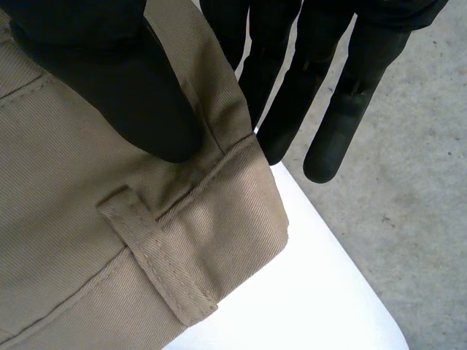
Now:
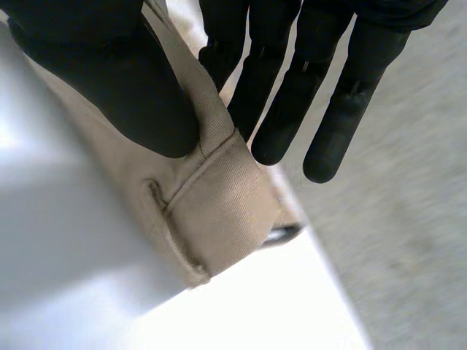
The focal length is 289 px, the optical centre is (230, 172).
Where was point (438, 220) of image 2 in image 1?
[417, 177]
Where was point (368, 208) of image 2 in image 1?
[356, 174]
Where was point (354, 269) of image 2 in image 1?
[351, 228]
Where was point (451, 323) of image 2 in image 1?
[434, 259]
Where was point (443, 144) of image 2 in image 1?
[415, 110]
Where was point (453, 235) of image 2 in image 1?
[430, 187]
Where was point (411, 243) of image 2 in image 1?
[396, 199]
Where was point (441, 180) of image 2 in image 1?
[417, 142]
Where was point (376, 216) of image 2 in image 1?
[364, 181]
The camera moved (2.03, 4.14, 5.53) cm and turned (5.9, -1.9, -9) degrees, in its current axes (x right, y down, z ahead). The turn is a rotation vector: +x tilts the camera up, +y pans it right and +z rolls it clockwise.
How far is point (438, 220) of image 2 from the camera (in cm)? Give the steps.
Same point in image 1: (417, 177)
Lens distortion: small
With the camera's turn undone = (417, 177) rotated by (-5.9, 1.9, 9) degrees = (428, 238)
Disparity in y = 238 - 220 = 18 px
Pixels from centre = 238 - 172 = 66 px
Depth = (focal length * move down - pixels from centre * move ahead) / disparity = (289 * 4.14 - 66 * 5.53) / 18 = (1196.46 - 364.98) / 18 = 831.48 / 18 = 46.2 cm
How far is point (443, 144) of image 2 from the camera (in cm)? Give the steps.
Same point in image 1: (415, 110)
Lens distortion: small
With the camera's turn undone = (415, 110) rotated by (-5.9, 1.9, 9) degrees = (432, 170)
Disparity in y = 170 - 144 = 26 px
Pixels from centre = 170 - 172 = -2 px
Depth = (focal length * move down - pixels from centre * move ahead) / disparity = (289 * 4.14 - (-2) * 5.53) / 26 = (1196.46 - (-11.06)) / 26 = 1207.52 / 26 = 46.4 cm
